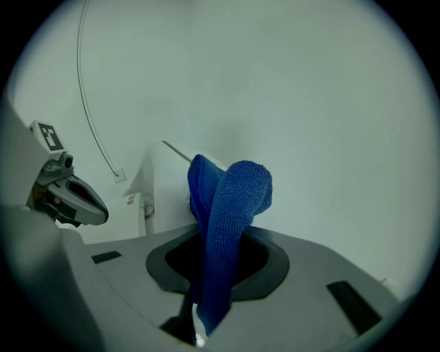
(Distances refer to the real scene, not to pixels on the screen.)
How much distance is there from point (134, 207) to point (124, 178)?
1.815 ft

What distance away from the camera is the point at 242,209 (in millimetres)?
79

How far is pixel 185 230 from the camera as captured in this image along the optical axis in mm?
87

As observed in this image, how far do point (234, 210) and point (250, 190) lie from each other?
0.02 metres

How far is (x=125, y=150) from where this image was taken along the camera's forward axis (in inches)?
21.46

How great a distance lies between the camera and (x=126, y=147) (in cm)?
54.2

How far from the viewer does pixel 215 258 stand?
0.236 ft

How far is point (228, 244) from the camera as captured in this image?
0.07 meters

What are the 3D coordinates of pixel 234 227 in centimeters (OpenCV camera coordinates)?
(1.0, 3.9, 7.1)

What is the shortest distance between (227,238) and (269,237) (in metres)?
0.03

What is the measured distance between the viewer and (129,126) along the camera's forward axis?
0.51m

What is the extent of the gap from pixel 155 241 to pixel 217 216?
5.0 cm

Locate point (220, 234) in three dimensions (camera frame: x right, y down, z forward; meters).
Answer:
(0.000, 0.044, 0.069)

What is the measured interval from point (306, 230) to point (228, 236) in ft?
1.29

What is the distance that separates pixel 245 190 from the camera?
0.09m

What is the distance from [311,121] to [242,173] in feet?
0.95

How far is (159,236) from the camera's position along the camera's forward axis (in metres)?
0.07

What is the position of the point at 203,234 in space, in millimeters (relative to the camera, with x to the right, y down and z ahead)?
(-15, 52, 81)
